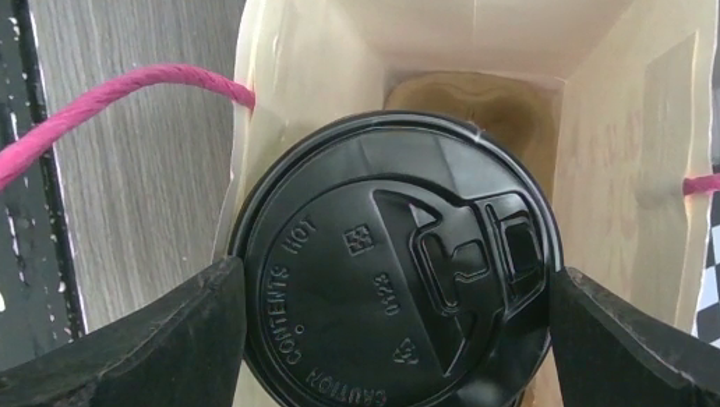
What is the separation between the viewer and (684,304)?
14.7 centimetres

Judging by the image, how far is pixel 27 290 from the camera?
0.337m

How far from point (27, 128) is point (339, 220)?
0.844 feet

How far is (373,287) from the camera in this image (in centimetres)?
14.8

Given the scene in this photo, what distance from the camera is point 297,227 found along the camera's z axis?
0.148m

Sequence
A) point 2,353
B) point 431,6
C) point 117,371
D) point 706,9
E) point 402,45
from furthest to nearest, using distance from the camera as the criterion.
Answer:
point 2,353 > point 402,45 > point 431,6 > point 706,9 > point 117,371

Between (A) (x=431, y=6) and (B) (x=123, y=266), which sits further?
(B) (x=123, y=266)

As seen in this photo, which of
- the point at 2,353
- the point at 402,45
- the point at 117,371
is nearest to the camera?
the point at 117,371

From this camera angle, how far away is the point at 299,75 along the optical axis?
18.3 cm

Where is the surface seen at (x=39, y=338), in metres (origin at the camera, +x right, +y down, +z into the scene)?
(-0.172, 0.073, 0.340)

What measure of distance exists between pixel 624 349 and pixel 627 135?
10.6 cm

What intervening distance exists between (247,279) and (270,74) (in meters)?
0.056

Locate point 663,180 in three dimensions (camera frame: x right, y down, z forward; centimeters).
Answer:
(8.2, -0.6, 15.5)

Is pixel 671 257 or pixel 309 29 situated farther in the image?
pixel 309 29

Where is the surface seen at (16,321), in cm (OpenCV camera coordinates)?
(-18.2, 6.3, 33.6)

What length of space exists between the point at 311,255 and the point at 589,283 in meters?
0.065

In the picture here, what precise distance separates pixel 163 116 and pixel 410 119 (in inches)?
9.76

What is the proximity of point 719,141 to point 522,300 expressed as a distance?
1.745 feet

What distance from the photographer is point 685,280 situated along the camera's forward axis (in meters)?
0.146

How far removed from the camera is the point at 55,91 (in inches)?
13.34

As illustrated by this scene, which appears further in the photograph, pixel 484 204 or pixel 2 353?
pixel 2 353

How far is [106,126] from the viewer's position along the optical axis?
350 millimetres

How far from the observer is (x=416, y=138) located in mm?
150
